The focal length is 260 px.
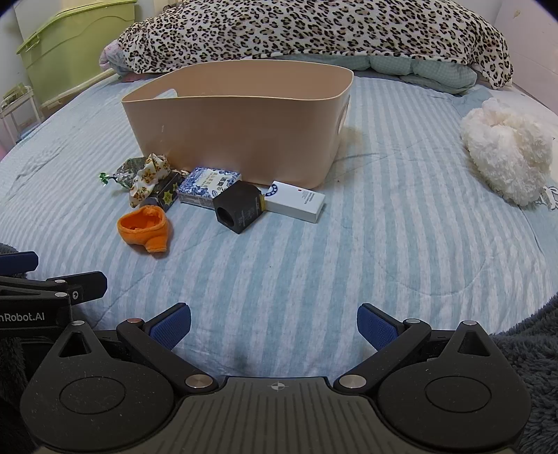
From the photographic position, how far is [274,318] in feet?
0.677

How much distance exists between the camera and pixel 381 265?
22.8 cm

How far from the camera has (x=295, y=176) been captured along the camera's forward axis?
10.71 inches

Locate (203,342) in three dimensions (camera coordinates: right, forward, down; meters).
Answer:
(-0.060, 0.197, 0.079)

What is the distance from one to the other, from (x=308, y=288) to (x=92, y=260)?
24.0 centimetres

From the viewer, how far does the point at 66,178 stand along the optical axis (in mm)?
353

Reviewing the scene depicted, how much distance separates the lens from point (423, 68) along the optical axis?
57.9cm

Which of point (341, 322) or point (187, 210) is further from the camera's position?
point (187, 210)

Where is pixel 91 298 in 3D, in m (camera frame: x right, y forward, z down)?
(-0.123, 0.139, 0.035)

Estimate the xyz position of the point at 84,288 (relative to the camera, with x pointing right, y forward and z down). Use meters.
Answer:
(-0.123, 0.132, 0.028)

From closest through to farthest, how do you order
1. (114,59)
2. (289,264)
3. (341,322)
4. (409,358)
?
(409,358) → (341,322) → (289,264) → (114,59)

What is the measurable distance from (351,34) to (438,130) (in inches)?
16.49

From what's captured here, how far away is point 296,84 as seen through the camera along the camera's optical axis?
1.159 ft

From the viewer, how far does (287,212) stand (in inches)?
10.45

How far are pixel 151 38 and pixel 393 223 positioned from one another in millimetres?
1004

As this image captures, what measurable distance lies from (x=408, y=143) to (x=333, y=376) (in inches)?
14.51

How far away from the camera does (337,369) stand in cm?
18.0

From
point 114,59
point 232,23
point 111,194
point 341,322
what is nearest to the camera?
point 341,322

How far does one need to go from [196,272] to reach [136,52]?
97.2 cm

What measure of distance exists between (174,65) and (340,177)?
0.817 meters

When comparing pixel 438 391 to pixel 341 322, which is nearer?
pixel 438 391

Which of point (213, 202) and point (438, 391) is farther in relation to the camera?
point (213, 202)

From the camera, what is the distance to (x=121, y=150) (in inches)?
15.36
